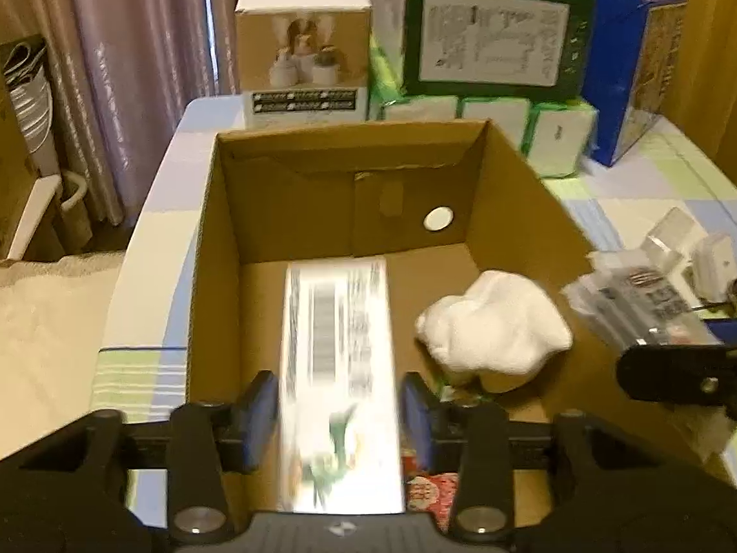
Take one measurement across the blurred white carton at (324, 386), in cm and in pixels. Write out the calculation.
Actual span: about 3.5 cm
Edge pixels: (279, 386), (395, 386)
Span in pixels = 395 - 279 = 116 px
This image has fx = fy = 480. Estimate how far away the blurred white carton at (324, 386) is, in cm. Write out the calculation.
Depth = focal length * actual span / span in pixels = 480 * 3.5 / 116 = 14.5 cm
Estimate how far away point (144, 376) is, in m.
0.335
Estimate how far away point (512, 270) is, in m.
0.349
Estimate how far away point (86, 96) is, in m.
1.338
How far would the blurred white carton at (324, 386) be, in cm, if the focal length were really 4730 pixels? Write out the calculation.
Depth = focal length * actual span / span in pixels = 4730 * 3.5 / 116 = 142.7 cm
